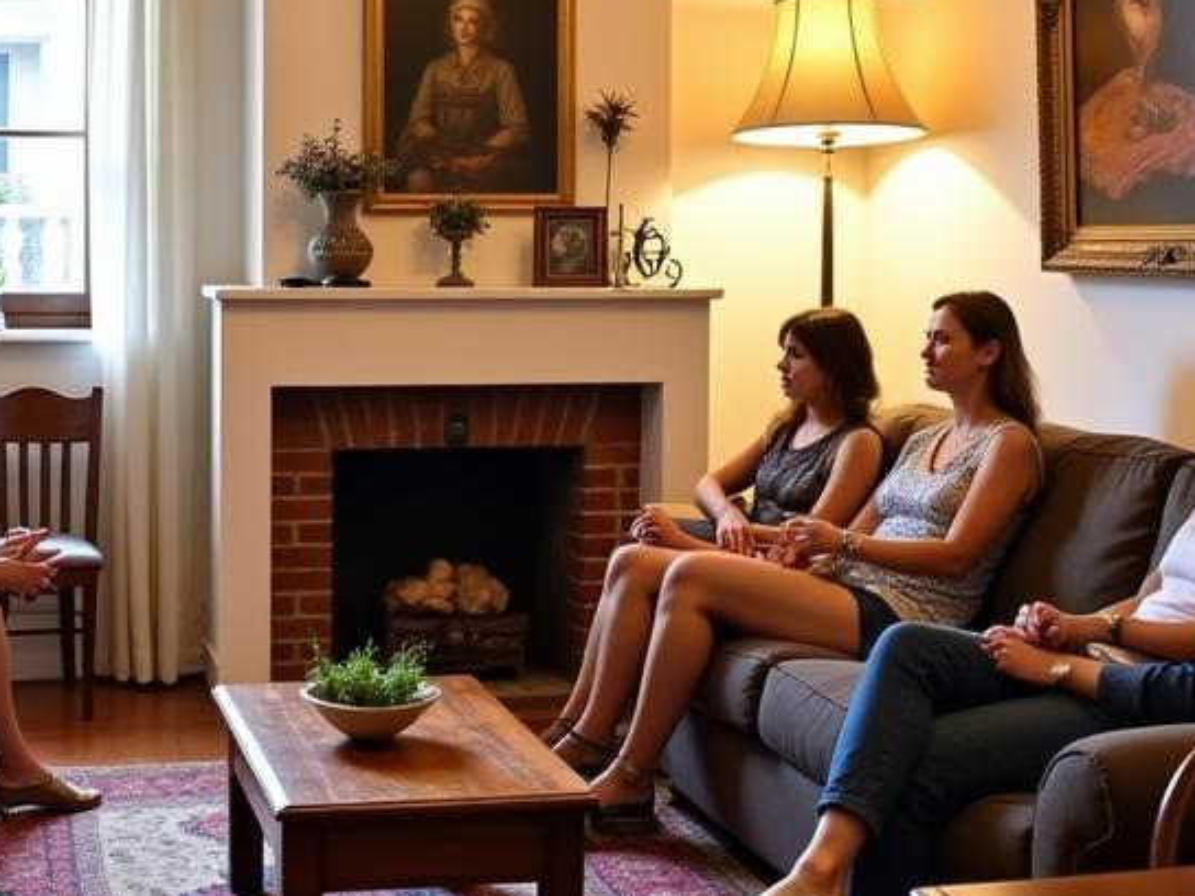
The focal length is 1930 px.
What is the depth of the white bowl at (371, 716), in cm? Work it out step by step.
Edges: (304, 698), (440, 694)
Physical size ≈ 22.3 cm
Apparent size = sqrt((440 - 304)^2 + (698 - 694)^2) = 136 px
Distance from the camera = focal length * physical size / apparent size = 1930 * 22.3 / 136 = 316.5 cm
